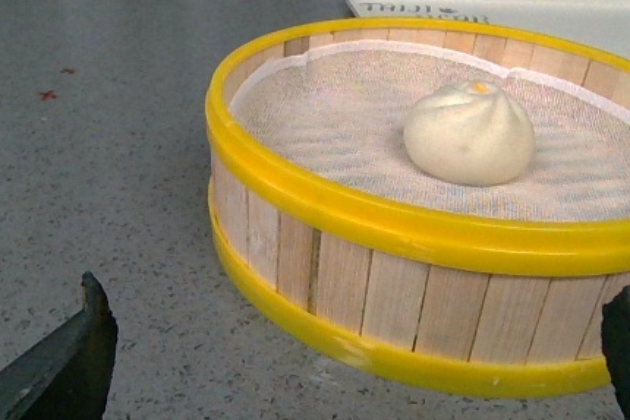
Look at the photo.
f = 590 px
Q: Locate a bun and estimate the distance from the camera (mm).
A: (x=469, y=132), 250 mm
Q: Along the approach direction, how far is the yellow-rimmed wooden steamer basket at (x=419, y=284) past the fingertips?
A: It's 63 mm.
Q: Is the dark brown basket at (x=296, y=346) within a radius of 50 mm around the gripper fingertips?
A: No dark brown basket in view, so I can't say.
